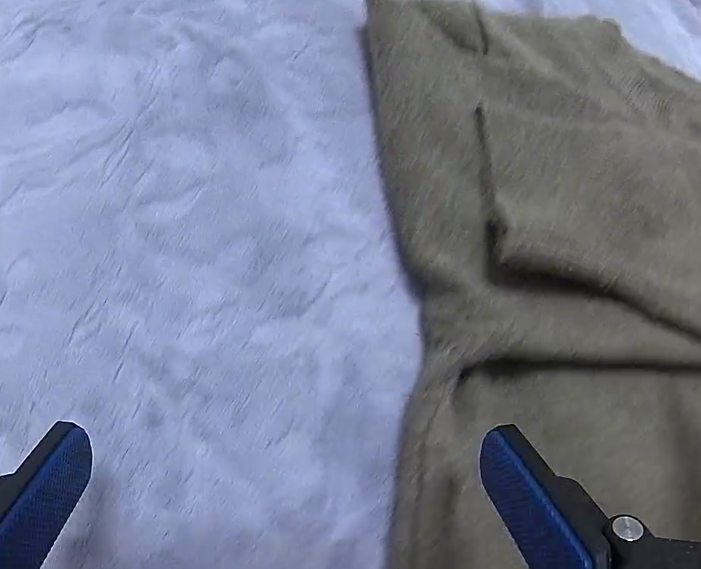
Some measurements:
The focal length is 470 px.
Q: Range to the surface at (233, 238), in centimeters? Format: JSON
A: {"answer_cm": 17}
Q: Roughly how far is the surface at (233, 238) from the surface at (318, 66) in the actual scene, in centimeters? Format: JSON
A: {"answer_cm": 10}
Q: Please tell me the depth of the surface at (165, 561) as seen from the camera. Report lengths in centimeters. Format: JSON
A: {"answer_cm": 12}
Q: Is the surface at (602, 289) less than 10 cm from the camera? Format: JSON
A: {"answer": false}
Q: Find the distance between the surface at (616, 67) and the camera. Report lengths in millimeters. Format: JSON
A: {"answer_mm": 250}
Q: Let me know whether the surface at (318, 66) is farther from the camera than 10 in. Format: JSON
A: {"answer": false}
